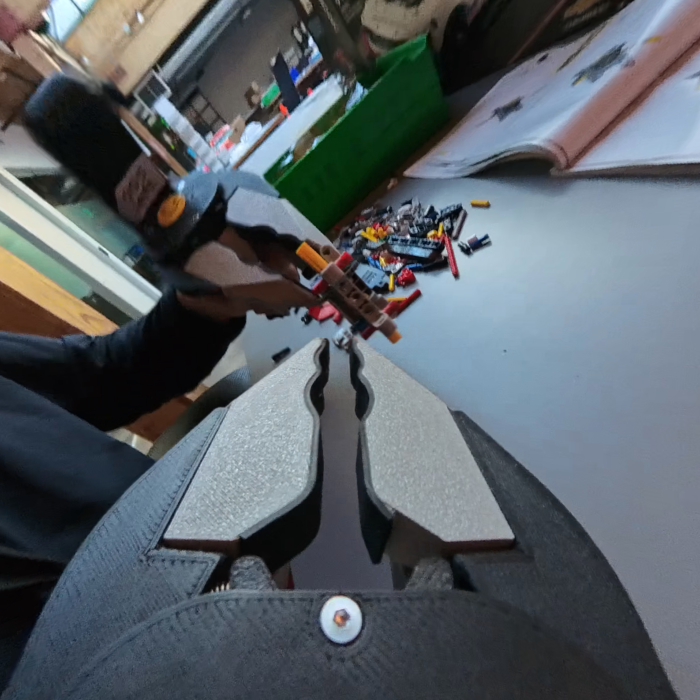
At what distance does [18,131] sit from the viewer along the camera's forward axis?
486.4 centimetres

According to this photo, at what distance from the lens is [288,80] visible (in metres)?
3.074

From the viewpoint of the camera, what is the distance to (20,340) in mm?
369

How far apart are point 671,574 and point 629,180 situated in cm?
24.7

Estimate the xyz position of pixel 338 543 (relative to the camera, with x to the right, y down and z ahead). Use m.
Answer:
(-0.007, 0.119, 0.208)

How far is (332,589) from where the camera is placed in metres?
0.190

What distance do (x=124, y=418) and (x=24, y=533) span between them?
0.213 metres

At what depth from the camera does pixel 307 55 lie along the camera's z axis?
199.29 inches

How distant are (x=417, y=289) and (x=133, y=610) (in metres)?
0.309

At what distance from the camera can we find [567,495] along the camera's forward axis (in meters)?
0.155

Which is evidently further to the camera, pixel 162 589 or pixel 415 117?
pixel 415 117

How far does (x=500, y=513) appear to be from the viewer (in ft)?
0.221

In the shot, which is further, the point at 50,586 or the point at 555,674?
the point at 50,586

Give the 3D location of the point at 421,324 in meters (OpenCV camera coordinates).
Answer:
(0.058, -0.019, 0.293)

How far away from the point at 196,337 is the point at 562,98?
399mm

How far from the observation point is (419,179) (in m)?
0.483

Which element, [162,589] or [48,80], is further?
[48,80]

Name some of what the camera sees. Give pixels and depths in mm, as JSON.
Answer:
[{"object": "green bin", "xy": [374, 136], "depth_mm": 527}]
